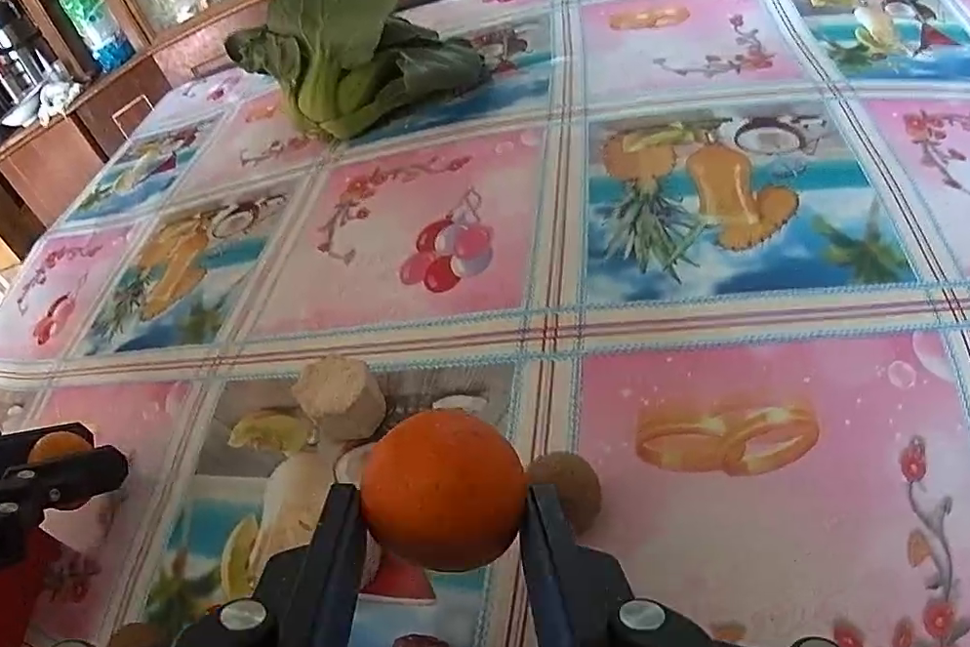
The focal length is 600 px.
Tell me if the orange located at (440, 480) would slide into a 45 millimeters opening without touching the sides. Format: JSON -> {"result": true}
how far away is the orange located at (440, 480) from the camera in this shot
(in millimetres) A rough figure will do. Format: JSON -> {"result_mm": 103}
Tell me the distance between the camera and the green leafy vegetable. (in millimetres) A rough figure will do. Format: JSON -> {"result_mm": 307}
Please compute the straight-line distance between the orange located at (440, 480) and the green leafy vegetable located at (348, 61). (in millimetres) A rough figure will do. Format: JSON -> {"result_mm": 279}
